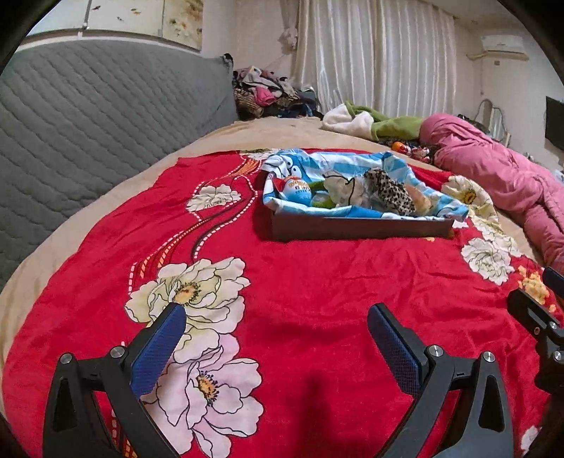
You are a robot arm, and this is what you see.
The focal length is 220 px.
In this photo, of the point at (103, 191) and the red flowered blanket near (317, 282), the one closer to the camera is the red flowered blanket near (317, 282).
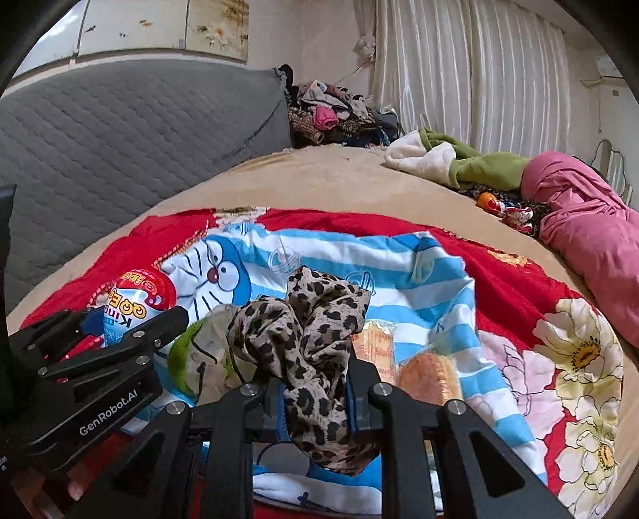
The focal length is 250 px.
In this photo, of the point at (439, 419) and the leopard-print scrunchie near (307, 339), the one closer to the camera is the point at (439, 419).
